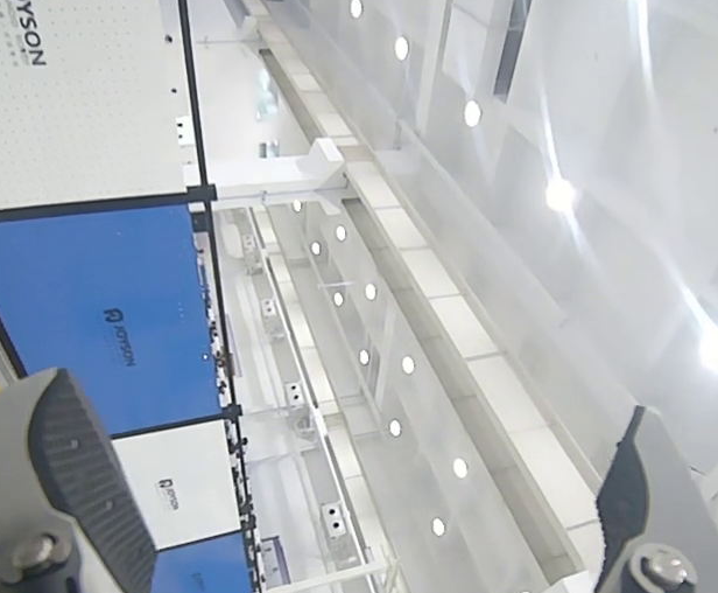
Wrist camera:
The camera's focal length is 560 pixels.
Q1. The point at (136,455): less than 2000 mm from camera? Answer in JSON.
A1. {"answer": false}

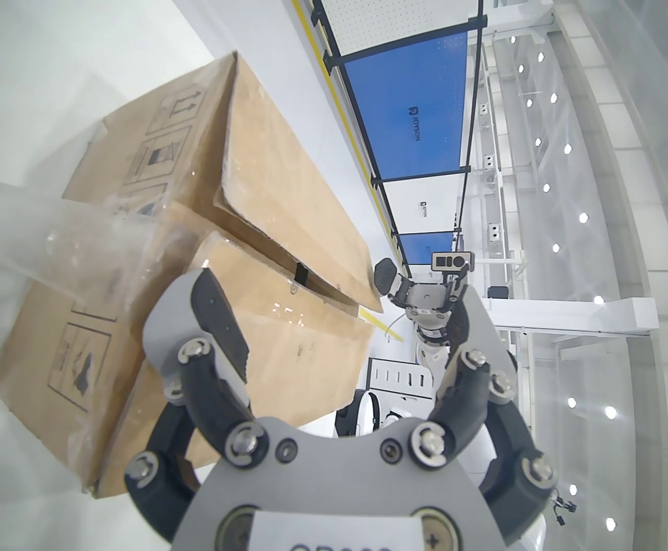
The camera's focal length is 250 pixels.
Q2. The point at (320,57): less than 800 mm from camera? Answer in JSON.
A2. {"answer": false}

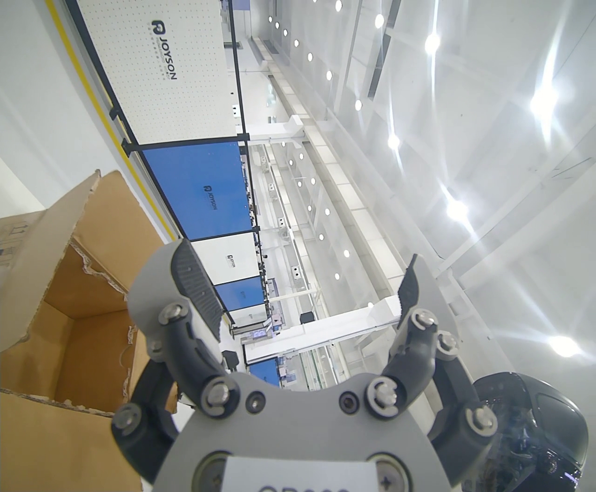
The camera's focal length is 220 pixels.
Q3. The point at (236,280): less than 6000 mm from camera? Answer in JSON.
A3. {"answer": true}

